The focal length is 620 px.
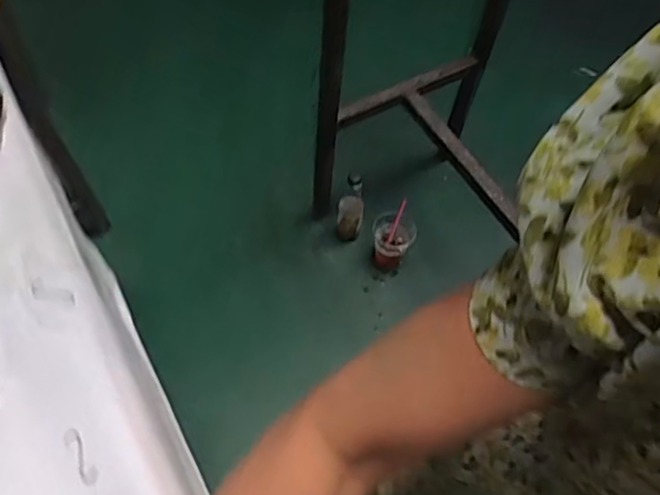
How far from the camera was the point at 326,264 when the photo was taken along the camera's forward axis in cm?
146.8

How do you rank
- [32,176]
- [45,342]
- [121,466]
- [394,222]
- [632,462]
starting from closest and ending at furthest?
1. [632,462]
2. [121,466]
3. [45,342]
4. [32,176]
5. [394,222]

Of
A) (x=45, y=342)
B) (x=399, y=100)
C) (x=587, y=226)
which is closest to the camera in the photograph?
(x=587, y=226)

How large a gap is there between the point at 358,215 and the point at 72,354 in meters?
0.966

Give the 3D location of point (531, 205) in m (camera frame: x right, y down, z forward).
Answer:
(0.076, -0.016, 0.233)

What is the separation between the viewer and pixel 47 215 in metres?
0.544

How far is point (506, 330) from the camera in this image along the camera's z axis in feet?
0.844

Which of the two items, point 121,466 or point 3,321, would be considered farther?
point 3,321

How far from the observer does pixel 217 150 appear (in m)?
1.535

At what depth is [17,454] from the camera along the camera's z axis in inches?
17.40

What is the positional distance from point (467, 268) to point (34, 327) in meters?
1.041

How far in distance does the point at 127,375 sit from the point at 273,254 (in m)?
0.957

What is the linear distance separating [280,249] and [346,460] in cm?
112.3

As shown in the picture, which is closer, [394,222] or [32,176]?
[32,176]

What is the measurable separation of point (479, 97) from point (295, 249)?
59.1 cm

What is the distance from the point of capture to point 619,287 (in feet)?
0.705

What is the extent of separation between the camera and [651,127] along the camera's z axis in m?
0.191

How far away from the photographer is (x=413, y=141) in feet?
4.619

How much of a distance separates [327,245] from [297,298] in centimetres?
16.0

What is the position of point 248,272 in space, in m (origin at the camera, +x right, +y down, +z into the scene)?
(-0.192, 0.060, 1.451)

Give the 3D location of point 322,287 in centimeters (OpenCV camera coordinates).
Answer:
(-2.0, 9.7, 149.7)

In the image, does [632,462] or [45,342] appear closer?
[632,462]

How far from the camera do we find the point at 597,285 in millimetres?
225
